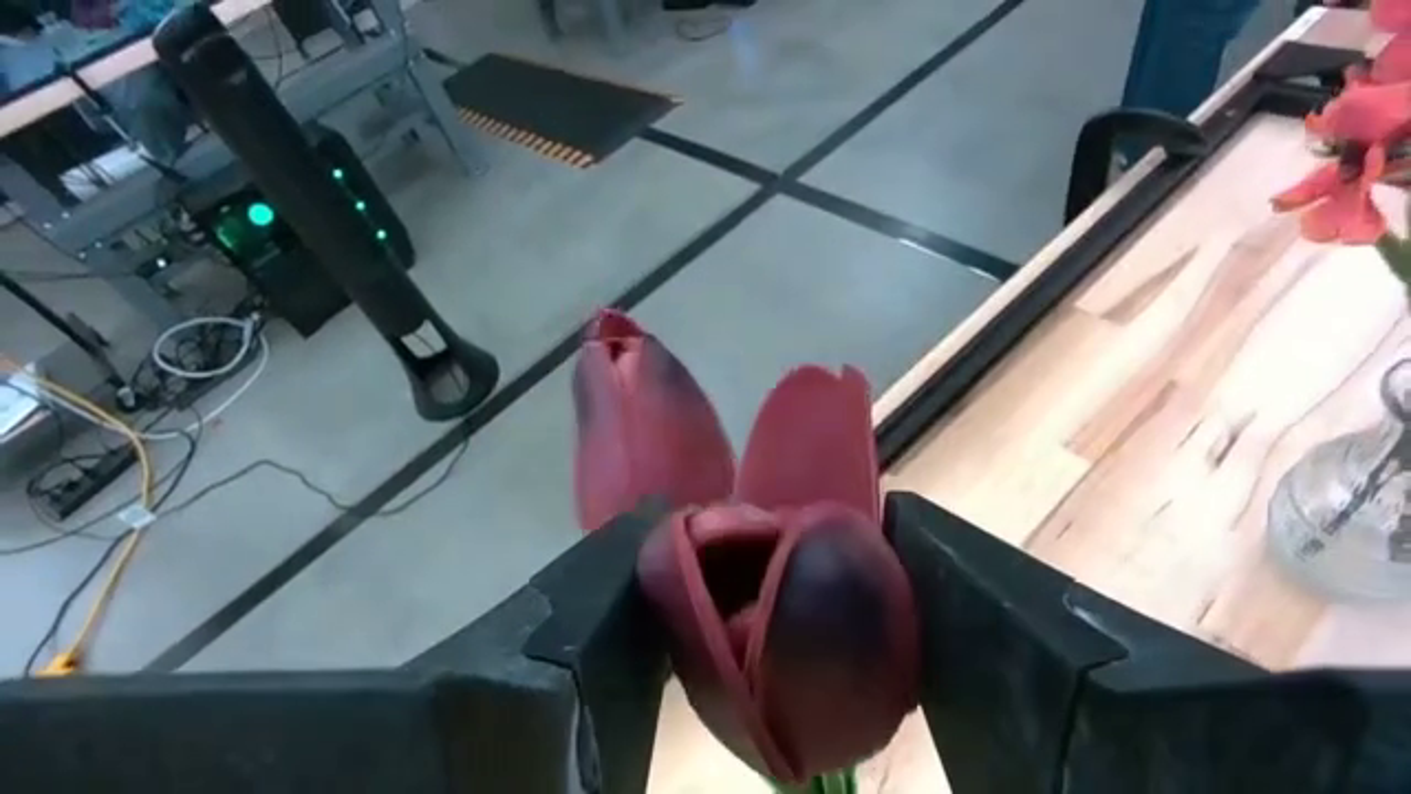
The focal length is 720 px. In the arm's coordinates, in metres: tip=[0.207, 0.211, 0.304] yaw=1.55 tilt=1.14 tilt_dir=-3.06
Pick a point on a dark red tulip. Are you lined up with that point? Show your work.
Dark red tulip: pixel (772, 596)
Where the gripper would land, going straight down: below the picture
Gap right in the picture: about 0.001 m
Gap up in the picture: about -0.022 m (as if seen from straight overhead; perspective puts the point's pixel above the landing spot)
Picture right, in the arm's axes = (cos(yaw), sin(yaw)) = (cos(1.55), sin(1.55)) = (0.021, 1.000)
Picture up, in the arm's axes = (-sin(yaw), cos(yaw)) = (-1.000, 0.021)
Move = gap right * picture right + gap up * picture up = 0.001 * (0.021, 1.000) + (-0.022) * (-1.000, 0.021) = (0.022, 0.001) m
Goal = tip + move = (0.207, 0.211) + (0.022, 0.001) = (0.229, 0.212) m
Distance to move = sqrt(0.022^2 + 0.001^2) = 0.022 m
Lined up (within 0.02 m)? 0.022 >= 0.02, so no
